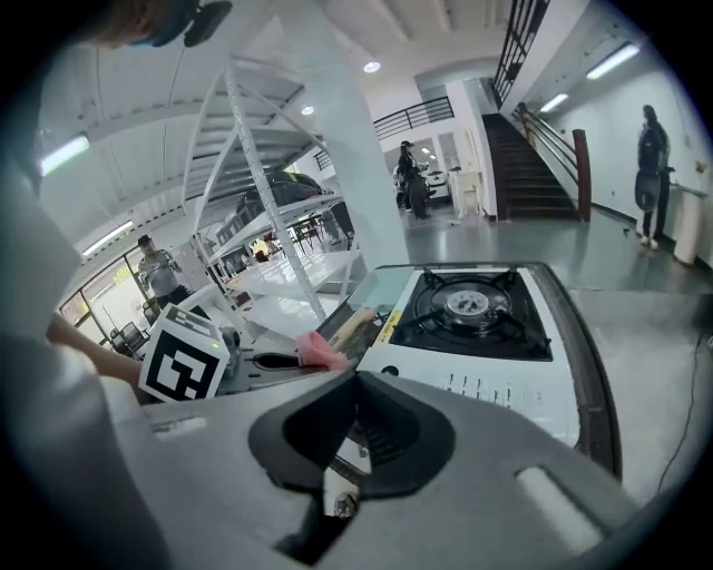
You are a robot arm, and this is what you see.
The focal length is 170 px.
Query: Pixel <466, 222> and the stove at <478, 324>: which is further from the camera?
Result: pixel <466, 222>
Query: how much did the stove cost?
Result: Can't tell the stove's price from the photo.
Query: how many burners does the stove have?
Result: The stove has one burner.
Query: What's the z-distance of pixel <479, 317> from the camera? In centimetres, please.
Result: 22.0
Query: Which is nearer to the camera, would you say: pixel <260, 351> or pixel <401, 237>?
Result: pixel <260, 351>
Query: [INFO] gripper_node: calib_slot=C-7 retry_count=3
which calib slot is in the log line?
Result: C-7
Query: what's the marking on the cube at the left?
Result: black and white blocky square code
